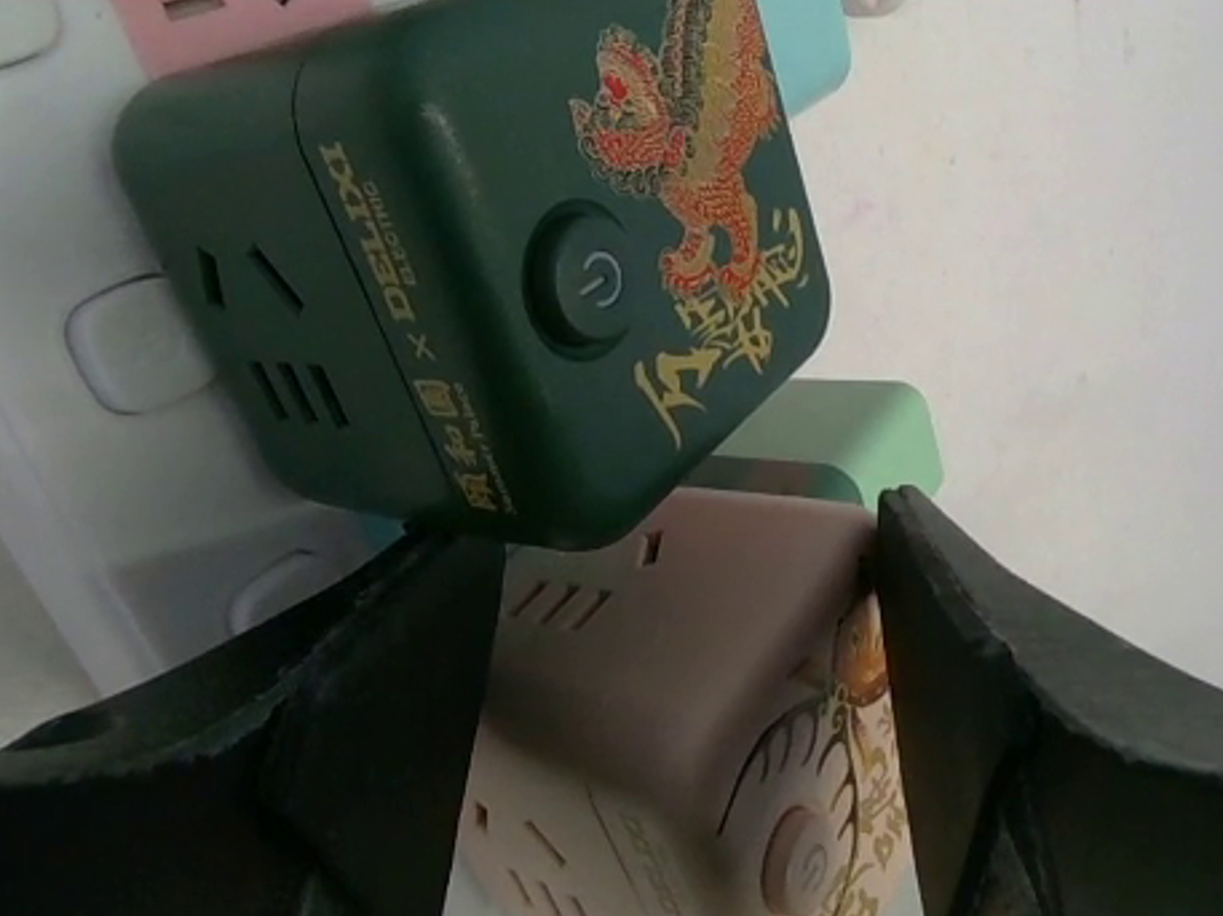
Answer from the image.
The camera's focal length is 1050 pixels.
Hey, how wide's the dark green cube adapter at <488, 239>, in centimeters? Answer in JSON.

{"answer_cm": 7.6}

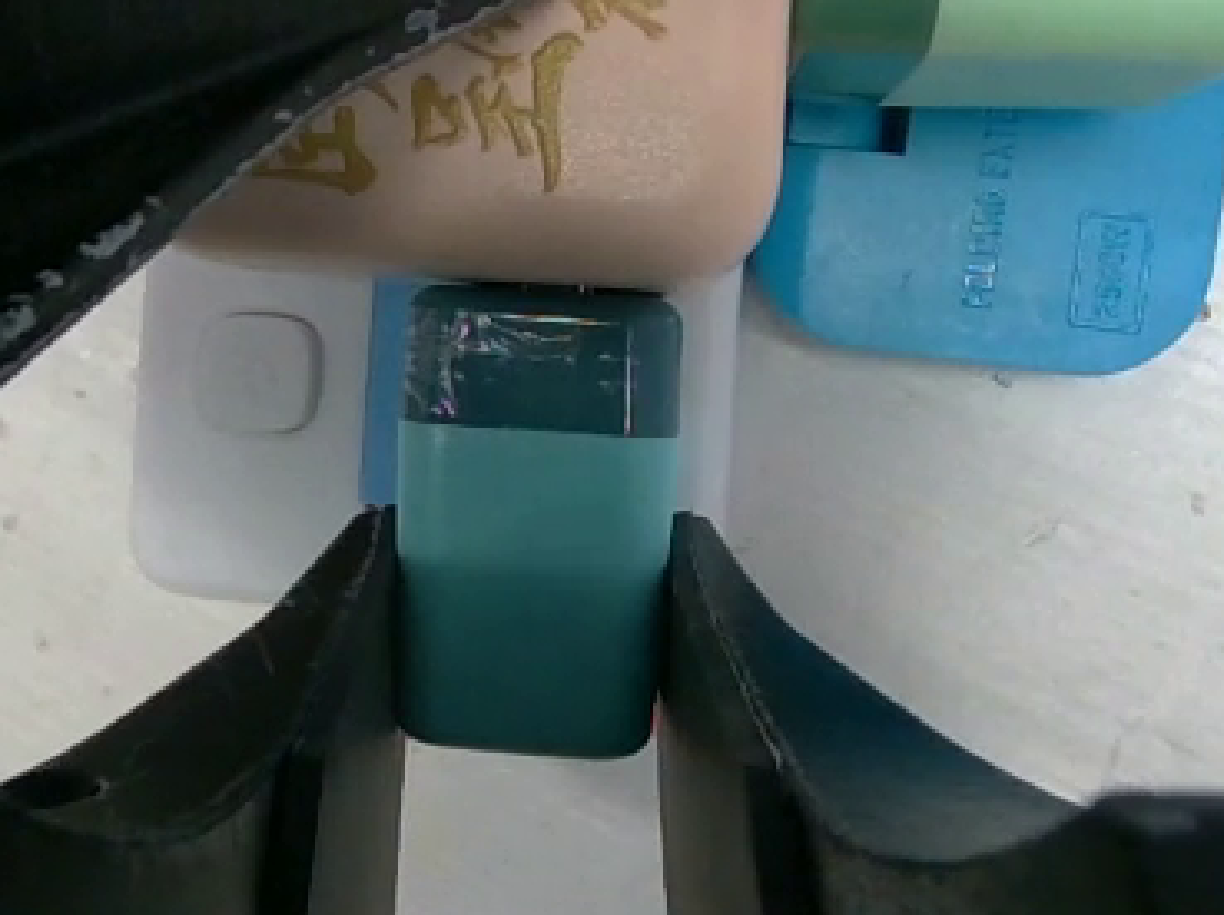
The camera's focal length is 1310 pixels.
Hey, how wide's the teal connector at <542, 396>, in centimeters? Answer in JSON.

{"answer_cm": 2.7}

